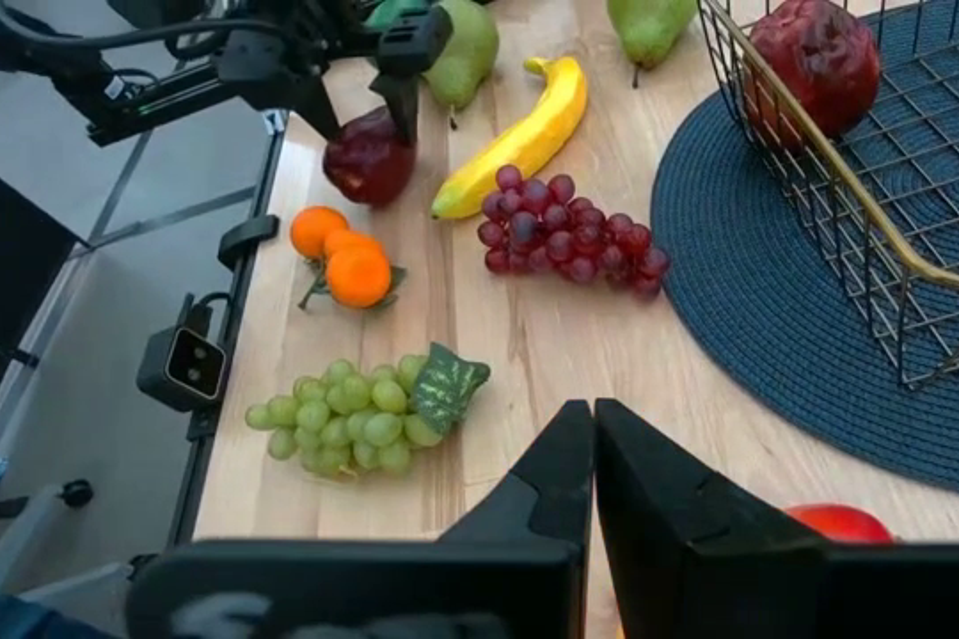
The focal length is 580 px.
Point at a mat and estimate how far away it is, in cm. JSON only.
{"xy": [817, 283], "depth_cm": 32.9}
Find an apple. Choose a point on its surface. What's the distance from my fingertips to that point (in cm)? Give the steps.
Where the fingertips would meet: pixel (589, 421), depth ~ 10.9 cm
Apple: pixel (370, 157), depth ~ 45.3 cm
Forward = object depth - fingertip depth = 45.3 - 10.9 = 34.4 cm
Right of the fingertips ~ -13.9 cm
Down from the fingertips ~ -15.0 cm
Total distance = sqrt(forward**2 + right**2 + down**2) = sqrt(34.4**2 + (-13.9)**2 + (-15.0)**2) = 40.0 cm
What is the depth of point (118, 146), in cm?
264.8
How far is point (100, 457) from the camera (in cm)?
158.2
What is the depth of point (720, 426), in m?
0.303
